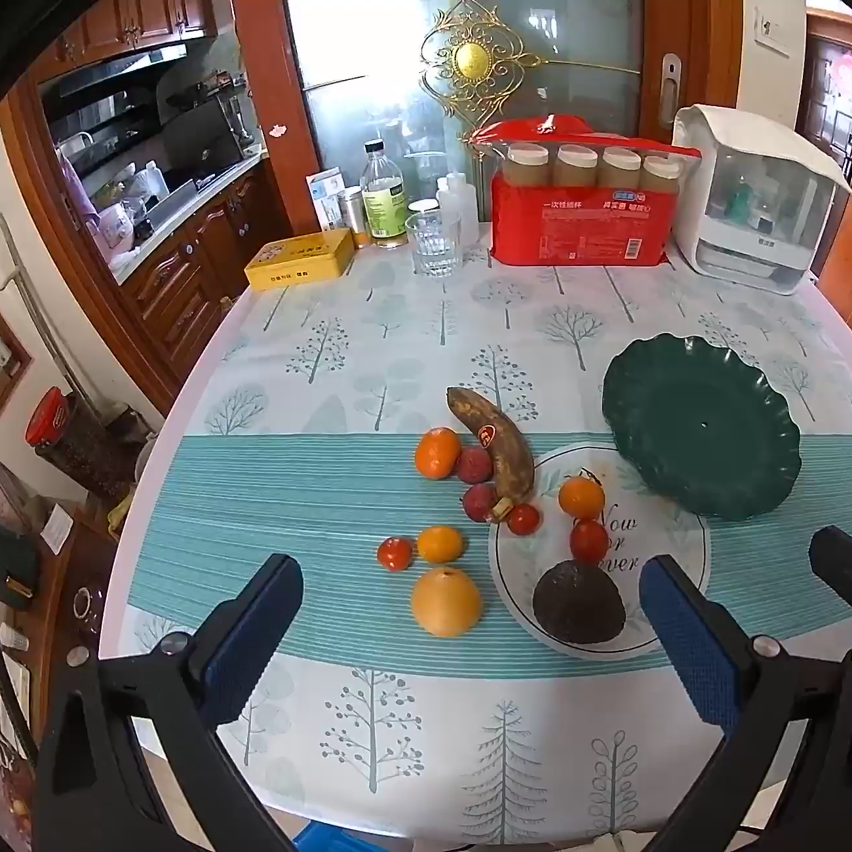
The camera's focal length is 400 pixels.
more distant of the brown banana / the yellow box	yellow box
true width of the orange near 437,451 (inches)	1.5
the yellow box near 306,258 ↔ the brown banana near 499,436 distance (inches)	18.5
